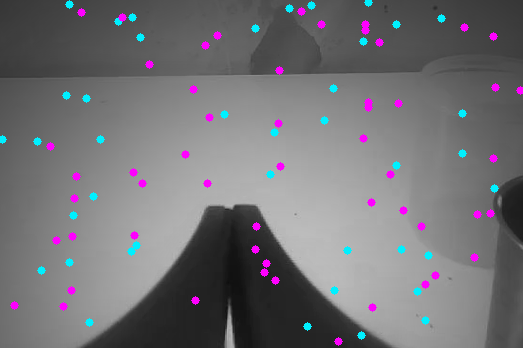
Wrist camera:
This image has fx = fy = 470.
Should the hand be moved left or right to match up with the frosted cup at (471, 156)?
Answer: Right.
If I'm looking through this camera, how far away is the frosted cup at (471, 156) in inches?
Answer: About 12.9 inches.
